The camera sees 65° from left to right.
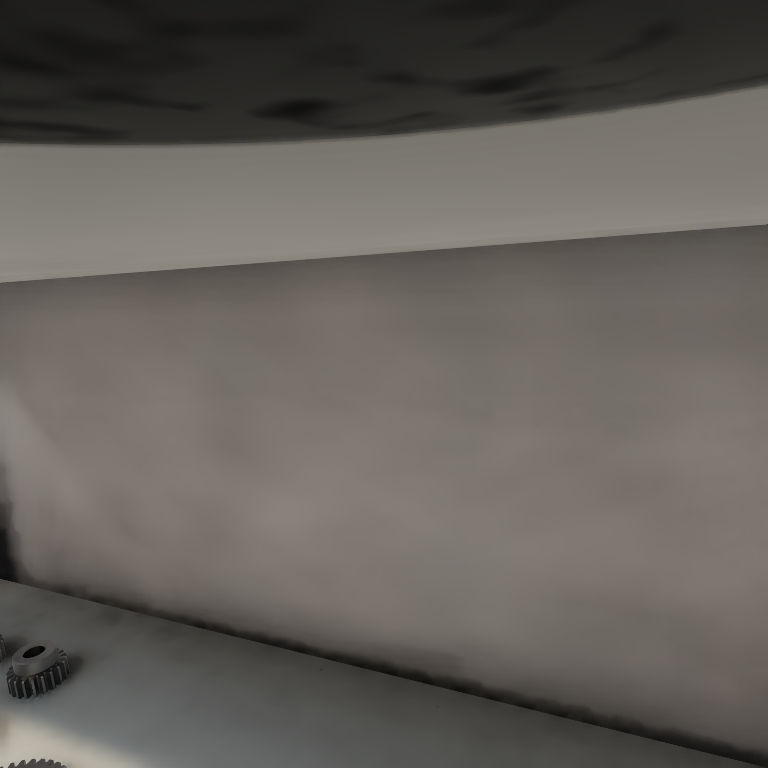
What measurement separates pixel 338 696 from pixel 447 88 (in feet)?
1.446

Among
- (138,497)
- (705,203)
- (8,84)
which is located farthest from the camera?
(138,497)

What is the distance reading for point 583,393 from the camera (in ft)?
1.263

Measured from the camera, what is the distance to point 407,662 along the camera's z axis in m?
0.489

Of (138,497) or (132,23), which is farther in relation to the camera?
(138,497)

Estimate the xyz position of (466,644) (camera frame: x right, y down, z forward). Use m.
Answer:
(0.063, 0.200, 0.462)

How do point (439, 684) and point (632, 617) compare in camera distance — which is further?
point (439, 684)

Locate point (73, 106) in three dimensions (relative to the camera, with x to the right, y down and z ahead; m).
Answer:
(-0.070, -0.063, 0.136)

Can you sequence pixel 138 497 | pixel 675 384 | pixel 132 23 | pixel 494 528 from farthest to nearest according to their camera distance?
1. pixel 138 497
2. pixel 494 528
3. pixel 675 384
4. pixel 132 23

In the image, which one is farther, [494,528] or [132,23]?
[494,528]

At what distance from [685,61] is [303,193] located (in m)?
0.141

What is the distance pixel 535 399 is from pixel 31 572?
60.9 centimetres

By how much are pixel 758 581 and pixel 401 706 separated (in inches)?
10.07

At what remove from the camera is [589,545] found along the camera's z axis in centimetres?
40.5

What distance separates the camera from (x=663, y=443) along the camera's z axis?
0.371 meters

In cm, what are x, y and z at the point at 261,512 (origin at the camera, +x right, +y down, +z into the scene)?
(-10.6, 11.1, 51.9)

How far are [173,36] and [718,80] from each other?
134 millimetres

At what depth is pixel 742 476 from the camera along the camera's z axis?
0.357 m

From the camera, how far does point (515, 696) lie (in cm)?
45.4

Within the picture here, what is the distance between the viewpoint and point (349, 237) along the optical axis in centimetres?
9.5

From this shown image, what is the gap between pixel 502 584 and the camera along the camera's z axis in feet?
1.437

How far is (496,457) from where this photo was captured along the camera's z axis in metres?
0.419

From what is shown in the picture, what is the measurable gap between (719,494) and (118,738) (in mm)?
440
